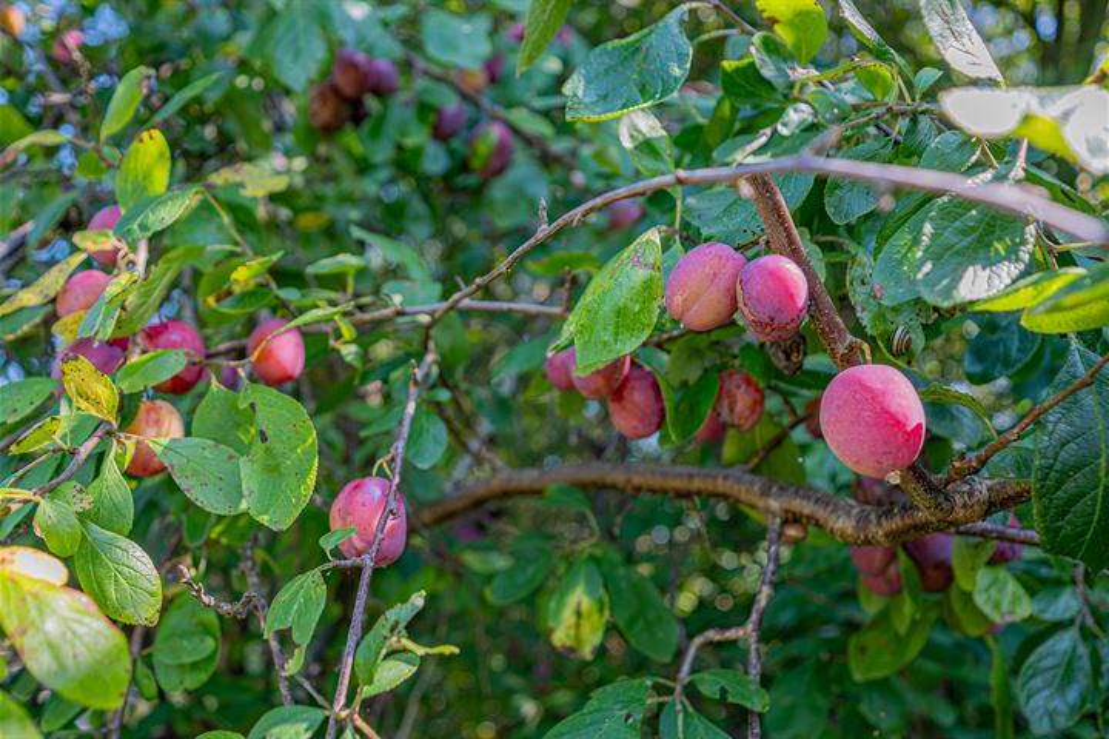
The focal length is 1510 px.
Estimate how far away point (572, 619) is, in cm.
78.7
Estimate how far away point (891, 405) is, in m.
0.533
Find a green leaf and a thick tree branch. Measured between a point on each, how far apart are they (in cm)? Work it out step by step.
Green leaf: at (618, 305), depth: about 55.8 cm
Thick tree branch: at (749, 494), depth: about 73.1 cm
Offset across the image: about 11.0 cm
Depth offset = 73.1 - 55.8 = 17.3 cm
Distance = sqrt(offset across the image^2 + depth offset^2) = sqrt(11.0^2 + 17.3^2) = 20.5 cm
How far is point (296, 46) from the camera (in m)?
0.948
